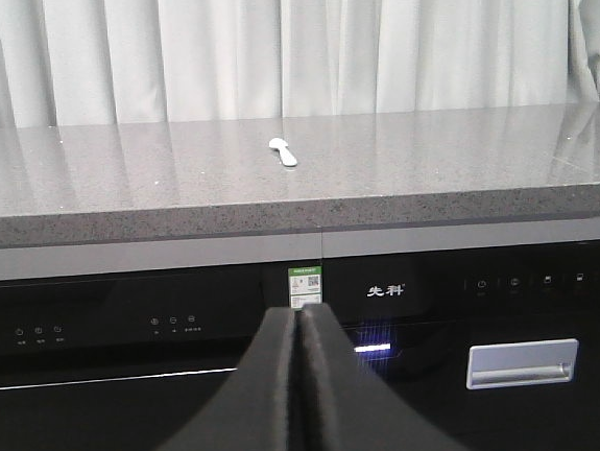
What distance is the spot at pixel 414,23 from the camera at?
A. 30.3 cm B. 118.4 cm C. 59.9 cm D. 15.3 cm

B.

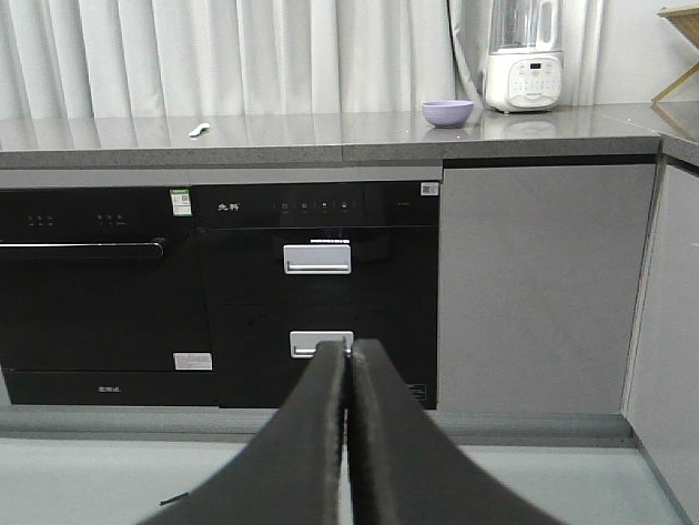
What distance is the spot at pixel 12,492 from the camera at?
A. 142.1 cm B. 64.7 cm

A.

